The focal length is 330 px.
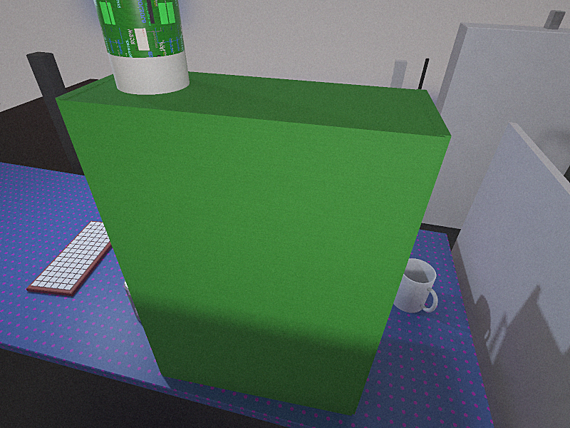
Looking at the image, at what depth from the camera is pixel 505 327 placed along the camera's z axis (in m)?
0.76

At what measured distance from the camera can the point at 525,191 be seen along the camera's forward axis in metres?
0.77

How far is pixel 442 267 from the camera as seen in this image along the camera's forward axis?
1.01 meters

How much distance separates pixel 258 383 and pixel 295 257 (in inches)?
14.33

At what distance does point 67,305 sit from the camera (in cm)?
86.4

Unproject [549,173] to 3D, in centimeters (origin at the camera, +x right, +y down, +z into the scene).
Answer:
(55.0, -8.4, 68.6)

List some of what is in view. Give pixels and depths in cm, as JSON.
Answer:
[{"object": "keyboard", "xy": [74, 262], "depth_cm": 96.6}, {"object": "mug", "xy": [415, 291], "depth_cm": 82.8}]

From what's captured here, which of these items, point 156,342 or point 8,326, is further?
point 8,326

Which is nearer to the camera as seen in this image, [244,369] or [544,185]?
[244,369]

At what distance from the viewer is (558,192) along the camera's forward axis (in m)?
0.65

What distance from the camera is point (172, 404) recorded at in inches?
60.04

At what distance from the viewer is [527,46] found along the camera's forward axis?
6.085 ft

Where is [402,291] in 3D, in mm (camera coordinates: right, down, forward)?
(303, 199, 850)

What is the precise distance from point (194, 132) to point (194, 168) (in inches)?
1.80

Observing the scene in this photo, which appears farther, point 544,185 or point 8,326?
point 8,326

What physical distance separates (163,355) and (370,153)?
58.5 centimetres

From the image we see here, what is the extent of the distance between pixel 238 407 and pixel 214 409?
3.271 ft

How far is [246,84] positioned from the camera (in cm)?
43.2
